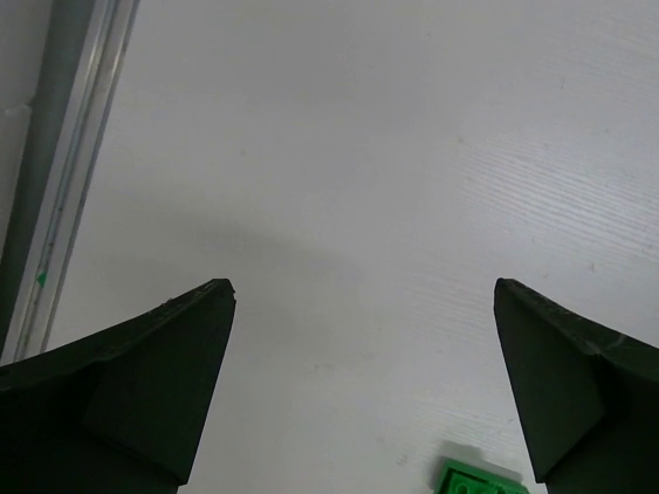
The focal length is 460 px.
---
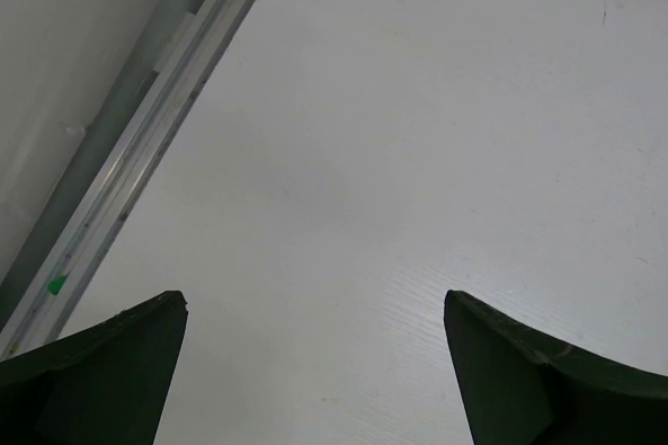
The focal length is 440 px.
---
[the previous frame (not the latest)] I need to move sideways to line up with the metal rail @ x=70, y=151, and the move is 24 cm to the left.
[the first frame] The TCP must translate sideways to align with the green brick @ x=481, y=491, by 8 cm to the right.
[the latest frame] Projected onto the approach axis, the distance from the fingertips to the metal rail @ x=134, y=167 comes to 21 cm.
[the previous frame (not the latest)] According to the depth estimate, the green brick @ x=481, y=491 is 32 cm from the camera.
